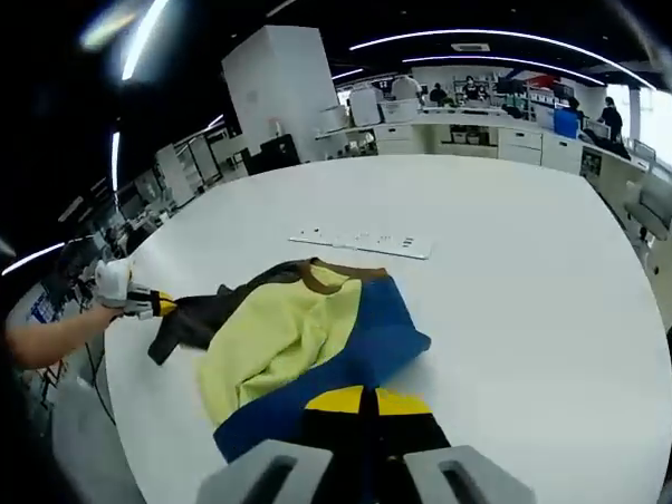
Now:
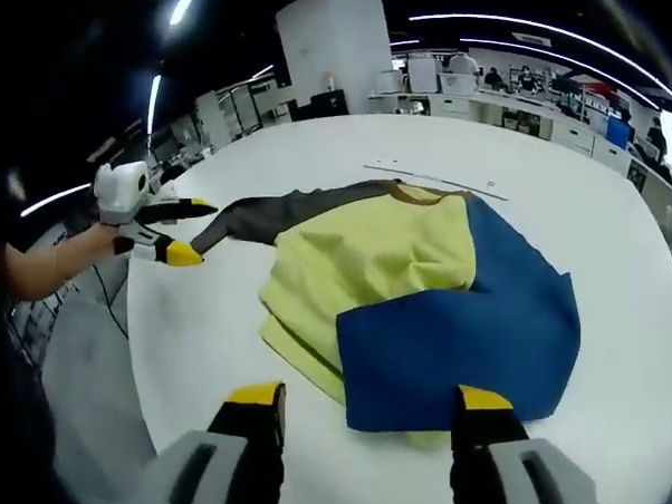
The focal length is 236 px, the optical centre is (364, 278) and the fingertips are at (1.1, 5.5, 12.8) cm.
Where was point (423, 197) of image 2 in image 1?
[330, 282]
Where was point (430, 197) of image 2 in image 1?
[336, 281]
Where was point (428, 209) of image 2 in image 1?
[327, 299]
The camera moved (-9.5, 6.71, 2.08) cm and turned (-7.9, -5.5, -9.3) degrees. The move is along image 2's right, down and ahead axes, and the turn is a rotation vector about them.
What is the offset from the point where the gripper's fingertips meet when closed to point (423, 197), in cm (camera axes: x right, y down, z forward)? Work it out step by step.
Match in image 1: (330, 282)
Lens distortion: small
With the camera's turn undone = (330, 282) rotated by (7.9, 5.5, 9.3) degrees = (355, 246)
Disparity in x = 355 - 423 = -68 px
Pixels from centre = 355 - 364 = -9 px
Depth = (focal length * move right - pixels from centre * move ahead) / disparity = (236 * (-9.5) - (-9) * 2.08) / (-68) = (-2242 - (-18.72)) / (-68) = -2223.28 / (-68) = 32.7 cm
Right of the camera ~ 8.7 cm
Down from the camera ~ -12.0 cm
From the fingertips = (right, down, depth) - fingertips = (8.7, -12.0, 32.7) - (1.1, 5.5, 12.8) = (7.6, -17.5, 19.9) cm
Between the fingers? no
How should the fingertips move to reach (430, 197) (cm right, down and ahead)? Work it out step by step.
Match in image 1: (336, 281)
Lens distortion: too large to triangulate
Depth ~ 31.6 cm
Right of the camera ~ 9.5 cm
Down from the camera ~ -11.7 cm
From the fingertips = (right, down, depth) - fingertips = (9.5, -11.7, 31.6) - (1.1, 5.5, 12.8) = (8.4, -17.2, 18.8) cm
Between the fingers? no
